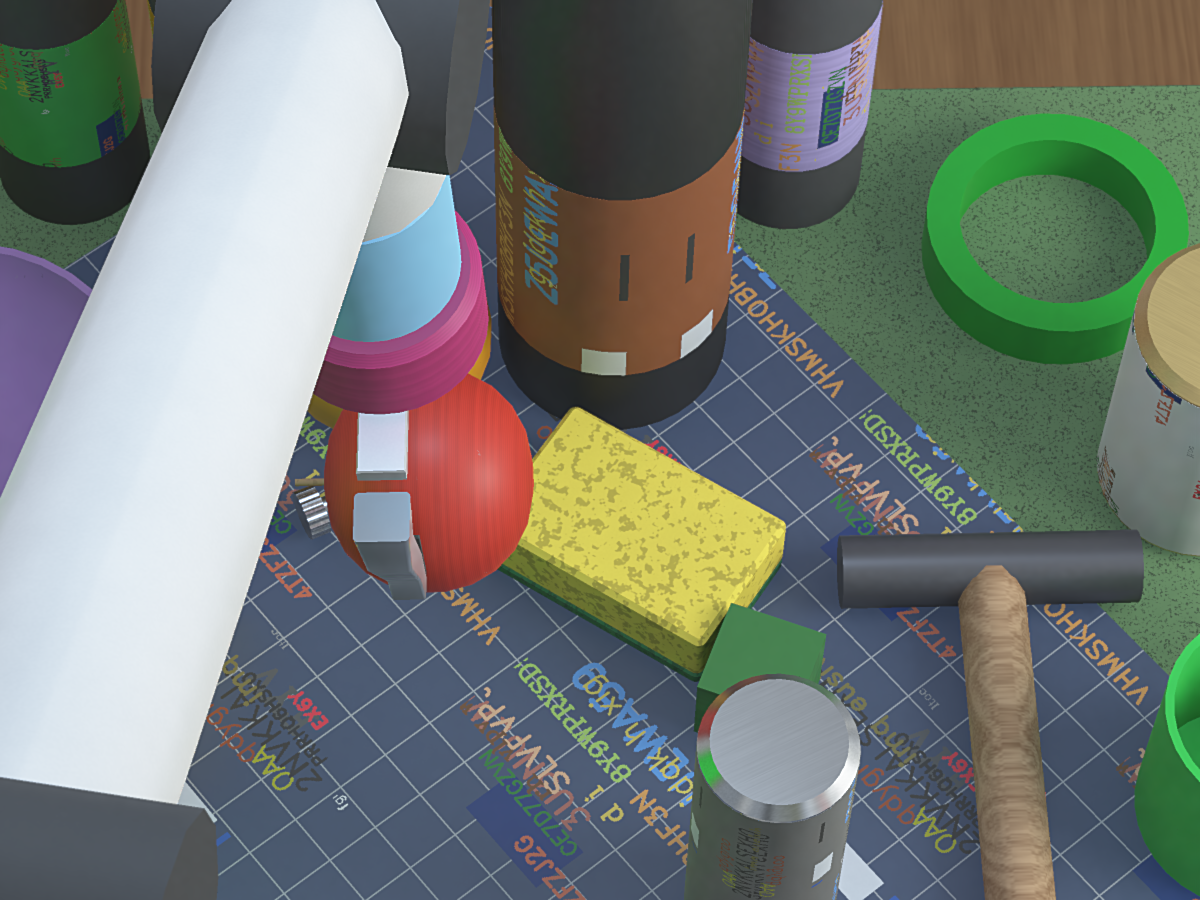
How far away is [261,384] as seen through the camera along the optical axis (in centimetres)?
79.9

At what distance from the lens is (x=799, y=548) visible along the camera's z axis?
1.371m

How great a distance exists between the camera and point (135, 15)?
98.24 inches

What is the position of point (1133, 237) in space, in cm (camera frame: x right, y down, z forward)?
(21.0, -8.4, 144.4)

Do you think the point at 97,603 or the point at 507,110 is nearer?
the point at 97,603

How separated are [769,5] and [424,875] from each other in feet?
1.102

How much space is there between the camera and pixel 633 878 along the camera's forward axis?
1303 millimetres

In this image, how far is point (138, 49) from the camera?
97.68 inches

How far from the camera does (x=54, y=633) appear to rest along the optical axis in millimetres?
701

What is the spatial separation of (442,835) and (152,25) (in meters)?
0.307

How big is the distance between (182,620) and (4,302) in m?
0.696

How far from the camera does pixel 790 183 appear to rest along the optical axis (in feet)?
4.648

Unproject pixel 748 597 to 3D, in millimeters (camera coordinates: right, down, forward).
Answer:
(54, 54, 1343)

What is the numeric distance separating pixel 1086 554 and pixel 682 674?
0.154 m

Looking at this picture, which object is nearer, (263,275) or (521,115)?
(263,275)

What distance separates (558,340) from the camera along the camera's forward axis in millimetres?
1350

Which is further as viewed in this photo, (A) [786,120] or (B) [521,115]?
(A) [786,120]
